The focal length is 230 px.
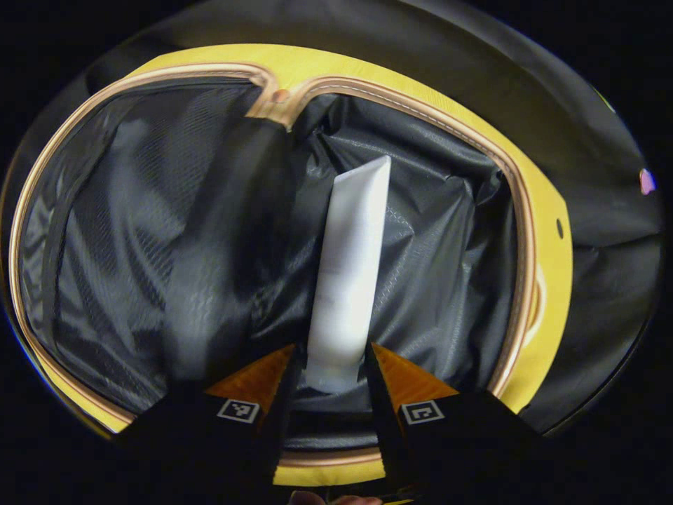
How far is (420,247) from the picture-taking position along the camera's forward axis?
7.76 inches

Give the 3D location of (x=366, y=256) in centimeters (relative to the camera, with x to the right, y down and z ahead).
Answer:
(1.8, 0.3, 13.4)

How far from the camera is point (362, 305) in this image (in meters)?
0.13

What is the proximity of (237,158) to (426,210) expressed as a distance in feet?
0.58

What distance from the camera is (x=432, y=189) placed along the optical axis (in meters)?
0.21

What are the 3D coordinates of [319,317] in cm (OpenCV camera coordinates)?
(-1.1, 4.9, 14.2)

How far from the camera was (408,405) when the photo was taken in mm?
63

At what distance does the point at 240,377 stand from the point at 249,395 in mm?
19

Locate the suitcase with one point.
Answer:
(544, 231)

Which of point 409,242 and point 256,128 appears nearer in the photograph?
point 256,128

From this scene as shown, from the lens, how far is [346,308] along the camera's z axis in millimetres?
134

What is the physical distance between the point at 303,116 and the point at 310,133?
0.03 m

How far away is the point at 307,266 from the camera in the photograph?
0.550 feet

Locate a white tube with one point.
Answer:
[351, 259]

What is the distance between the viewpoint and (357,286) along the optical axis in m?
0.13

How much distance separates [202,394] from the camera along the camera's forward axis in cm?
6.1

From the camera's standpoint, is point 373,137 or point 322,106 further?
point 373,137

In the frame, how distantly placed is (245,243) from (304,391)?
13.9 centimetres

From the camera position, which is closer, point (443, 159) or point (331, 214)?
point (331, 214)
